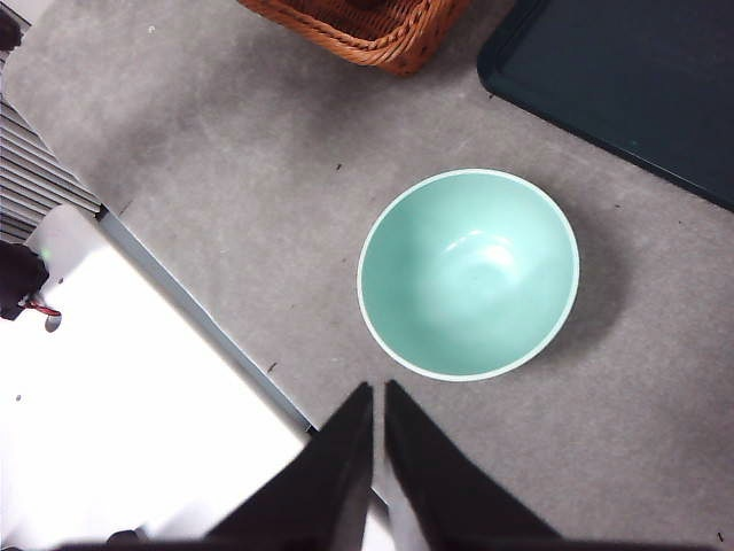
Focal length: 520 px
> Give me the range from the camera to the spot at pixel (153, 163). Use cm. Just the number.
48
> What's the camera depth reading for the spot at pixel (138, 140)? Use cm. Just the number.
49
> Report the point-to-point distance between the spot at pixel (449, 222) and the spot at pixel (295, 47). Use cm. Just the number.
24
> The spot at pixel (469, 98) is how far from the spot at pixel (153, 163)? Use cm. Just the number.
29
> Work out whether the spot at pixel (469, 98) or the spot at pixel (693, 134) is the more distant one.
spot at pixel (469, 98)
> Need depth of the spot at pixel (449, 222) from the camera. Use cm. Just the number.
33
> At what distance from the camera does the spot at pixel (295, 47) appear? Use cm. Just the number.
45
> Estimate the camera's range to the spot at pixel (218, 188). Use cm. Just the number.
44
